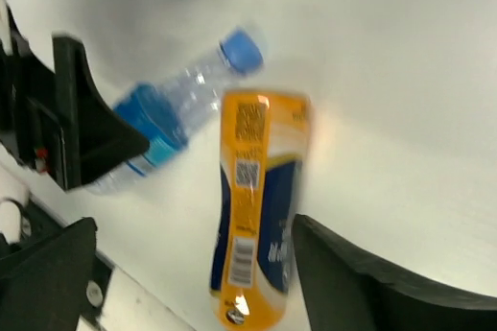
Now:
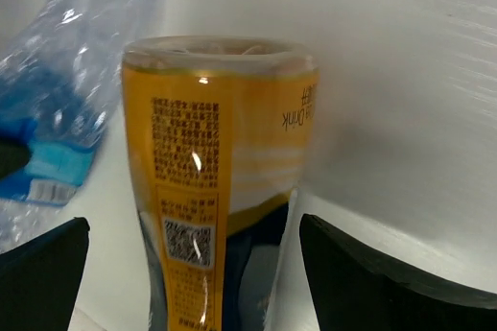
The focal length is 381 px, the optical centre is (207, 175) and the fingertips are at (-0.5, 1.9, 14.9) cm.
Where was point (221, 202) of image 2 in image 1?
[264, 150]
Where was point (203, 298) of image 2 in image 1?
[251, 209]
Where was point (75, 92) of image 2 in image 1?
[177, 116]
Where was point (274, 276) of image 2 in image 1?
[289, 209]
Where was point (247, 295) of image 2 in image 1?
[273, 212]
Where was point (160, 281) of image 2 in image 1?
[228, 204]
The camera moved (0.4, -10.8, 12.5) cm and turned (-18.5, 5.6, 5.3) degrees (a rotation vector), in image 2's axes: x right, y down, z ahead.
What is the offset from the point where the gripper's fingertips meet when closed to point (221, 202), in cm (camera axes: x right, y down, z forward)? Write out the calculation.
Same point in image 1: (264, 150)
Lens distortion: small
Without the rotation = (264, 150) rotated by (18.5, -5.6, -5.3) degrees = (220, 16)
Shift in y = 16 - 202 = -186 px
Pixels from centre = 16 - 175 = -159 px
Depth = (focal length * move down - pixels from centre * move ahead) / shift = (381 * (-10.8) - (-159) * 12.5) / (-186) = (-4114.8 - (-1987.5)) / (-186) = -2127.3 / (-186) = 11.4 cm
Right of the camera = (x - centre x) * depth / focal length = (221 - 207) * 11.4 / 381 = 0.4 cm
Down from the camera = (y - centre y) * depth / focal length = (202 - 175) * 11.4 / 381 = 0.8 cm
From the fingertips = (right, down, depth) - fingertips = (0.4, 0.8, 11.4) - (-0.5, 1.9, 14.9) = (0.9, -1.1, -3.5) cm
Between the fingers? no
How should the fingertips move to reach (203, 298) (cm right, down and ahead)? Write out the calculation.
Same point in image 1: (251, 209)
Lens distortion: small
Without the rotation = (251, 209) rotated by (18.5, -5.6, -5.3) degrees = (211, 82)
Shift in y = 82 - 298 = -216 px
Pixels from centre = 82 - 175 = -93 px
Depth = (focal length * move down - pixels from centre * move ahead) / shift = (381 * (-10.8) - (-93) * 12.5) / (-216) = (-4114.8 - (-1162.5)) / (-216) = -2952.3 / (-216) = 13.7 cm
Right of the camera = (x - centre x) * depth / focal length = (203 - 207) * 13.7 / 381 = -0.1 cm
Down from the camera = (y - centre y) * depth / focal length = (298 - 175) * 13.7 / 381 = 4.4 cm
From the fingertips = (right, down, depth) - fingertips = (-0.1, 4.4, 13.7) - (-0.5, 1.9, 14.9) = (0.4, 2.5, -1.2) cm
Between the fingers? maybe
